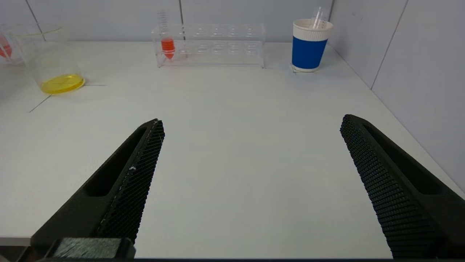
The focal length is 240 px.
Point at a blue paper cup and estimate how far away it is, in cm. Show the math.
Position in the image: (310, 38)
Endpoints: (310, 71), (312, 28)
Apparent span = √((312 - 310)² + (71 - 28)²) = 43 px
Real span ≈ 8.7 cm
Distance from the camera = focal length × real span / apparent span = 240 × 8.7 / 43 = 48.6 cm
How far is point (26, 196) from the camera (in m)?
0.258
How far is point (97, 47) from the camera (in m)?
0.627
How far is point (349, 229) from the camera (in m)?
0.229
